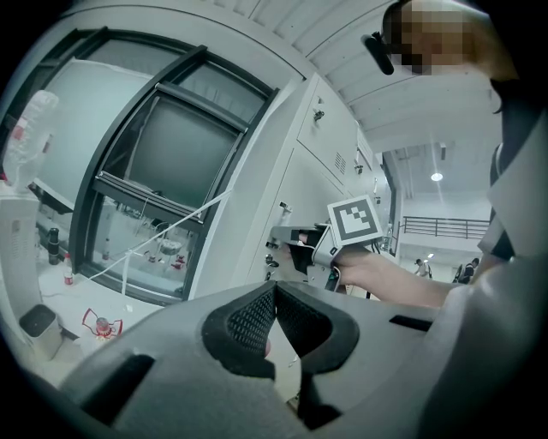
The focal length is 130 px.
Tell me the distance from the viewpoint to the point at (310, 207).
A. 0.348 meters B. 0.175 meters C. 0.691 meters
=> A. 0.348 meters
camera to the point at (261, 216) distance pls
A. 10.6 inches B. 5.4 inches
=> A. 10.6 inches
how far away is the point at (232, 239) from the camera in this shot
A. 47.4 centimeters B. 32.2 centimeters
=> B. 32.2 centimeters
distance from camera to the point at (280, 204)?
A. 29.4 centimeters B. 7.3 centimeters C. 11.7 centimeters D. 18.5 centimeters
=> A. 29.4 centimeters
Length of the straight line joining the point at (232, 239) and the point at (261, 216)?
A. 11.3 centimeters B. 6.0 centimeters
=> A. 11.3 centimeters
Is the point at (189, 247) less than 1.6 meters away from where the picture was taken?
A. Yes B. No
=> A. Yes
